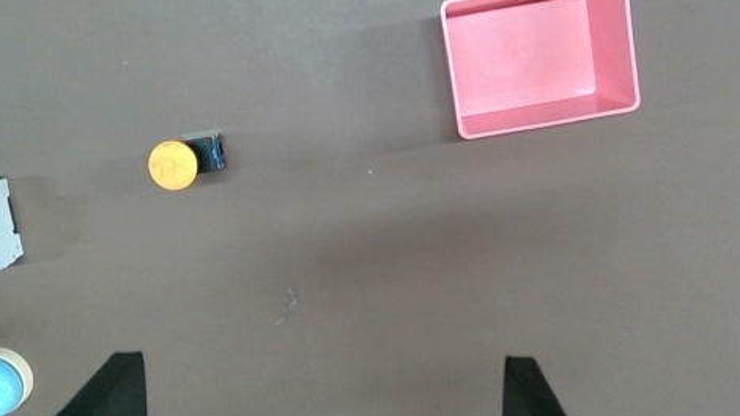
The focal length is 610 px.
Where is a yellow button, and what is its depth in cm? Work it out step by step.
Location: (172, 159)
Opposite edges: (148, 165), (197, 165)
Apparent size = 197 - 148 = 49 px
True size ≈ 3.8 cm
Distance from the camera = focal length · true size / apparent size = 610 · 3.8 / 49 = 47.3 cm
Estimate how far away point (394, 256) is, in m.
0.562
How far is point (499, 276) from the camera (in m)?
0.565
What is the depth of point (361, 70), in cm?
53.7
